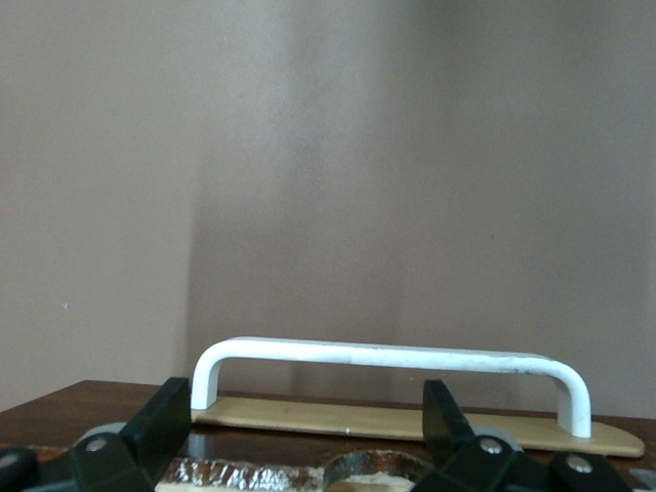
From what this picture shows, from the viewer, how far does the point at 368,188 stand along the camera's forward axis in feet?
1.032

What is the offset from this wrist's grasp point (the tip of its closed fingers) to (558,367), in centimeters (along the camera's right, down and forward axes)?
(11.5, -0.8, 1.8)

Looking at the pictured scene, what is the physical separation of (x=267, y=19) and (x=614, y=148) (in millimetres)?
289

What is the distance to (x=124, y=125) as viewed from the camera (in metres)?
0.327

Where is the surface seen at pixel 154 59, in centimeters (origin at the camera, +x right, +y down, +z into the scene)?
(-14.6, -15.7, 32.5)

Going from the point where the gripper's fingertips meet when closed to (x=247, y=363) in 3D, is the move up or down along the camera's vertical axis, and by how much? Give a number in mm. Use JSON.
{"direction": "down", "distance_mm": 30}

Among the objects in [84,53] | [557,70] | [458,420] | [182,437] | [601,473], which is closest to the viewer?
[601,473]

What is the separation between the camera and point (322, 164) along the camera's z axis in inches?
12.47

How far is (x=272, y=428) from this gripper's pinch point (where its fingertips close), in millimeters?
21

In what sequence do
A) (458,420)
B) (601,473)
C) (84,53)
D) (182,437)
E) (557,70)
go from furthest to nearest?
(84,53) > (557,70) > (182,437) > (458,420) > (601,473)

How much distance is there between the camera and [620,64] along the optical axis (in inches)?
11.76

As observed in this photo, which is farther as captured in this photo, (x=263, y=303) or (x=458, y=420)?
(x=263, y=303)

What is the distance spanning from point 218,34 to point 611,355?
401 mm

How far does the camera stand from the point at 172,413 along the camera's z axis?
135 millimetres

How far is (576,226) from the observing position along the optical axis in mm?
303

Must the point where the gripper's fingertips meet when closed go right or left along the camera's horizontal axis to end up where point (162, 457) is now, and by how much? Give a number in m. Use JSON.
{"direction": "left", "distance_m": 0.044}

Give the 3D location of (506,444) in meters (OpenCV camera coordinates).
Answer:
(0.047, 0.052, 0.105)

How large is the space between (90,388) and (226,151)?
19.4cm

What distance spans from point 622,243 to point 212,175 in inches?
12.79

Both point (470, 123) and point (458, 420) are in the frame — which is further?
point (470, 123)

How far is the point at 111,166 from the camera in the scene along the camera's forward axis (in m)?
0.328

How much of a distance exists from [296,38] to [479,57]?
0.474 ft

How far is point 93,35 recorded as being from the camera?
327 millimetres

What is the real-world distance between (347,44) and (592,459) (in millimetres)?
310

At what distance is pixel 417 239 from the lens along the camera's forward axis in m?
0.313

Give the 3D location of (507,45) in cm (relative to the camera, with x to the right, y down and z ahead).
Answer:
(13.7, -15.9, 30.5)
